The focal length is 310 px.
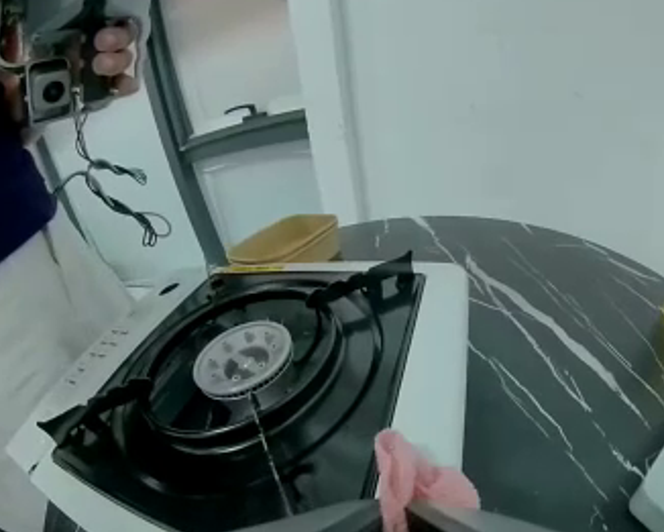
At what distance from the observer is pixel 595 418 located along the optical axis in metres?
0.160

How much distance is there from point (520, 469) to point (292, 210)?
1.353 m

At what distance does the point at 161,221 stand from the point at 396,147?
1.479 metres

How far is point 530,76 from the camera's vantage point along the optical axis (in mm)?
578

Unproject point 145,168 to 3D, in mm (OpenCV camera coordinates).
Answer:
(-978, -542, 1615)

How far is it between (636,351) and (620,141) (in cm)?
59.8

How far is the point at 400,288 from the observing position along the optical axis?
0.226m

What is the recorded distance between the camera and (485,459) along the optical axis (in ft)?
0.537

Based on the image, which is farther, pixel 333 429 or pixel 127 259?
pixel 127 259

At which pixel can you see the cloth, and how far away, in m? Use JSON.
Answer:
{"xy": [418, 488], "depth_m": 0.087}

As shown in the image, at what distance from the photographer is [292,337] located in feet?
0.674

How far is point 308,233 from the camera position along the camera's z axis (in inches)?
21.94

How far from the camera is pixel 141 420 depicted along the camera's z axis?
0.527 feet

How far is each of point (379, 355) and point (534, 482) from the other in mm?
138

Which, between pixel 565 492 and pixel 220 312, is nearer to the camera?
pixel 565 492

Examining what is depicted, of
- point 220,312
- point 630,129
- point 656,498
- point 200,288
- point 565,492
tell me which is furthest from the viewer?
point 630,129

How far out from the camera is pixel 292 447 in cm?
12.6

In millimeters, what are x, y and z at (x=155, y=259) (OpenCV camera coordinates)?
(-1141, -81, 2003)

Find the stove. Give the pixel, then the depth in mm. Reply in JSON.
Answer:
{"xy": [249, 371], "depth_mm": 192}
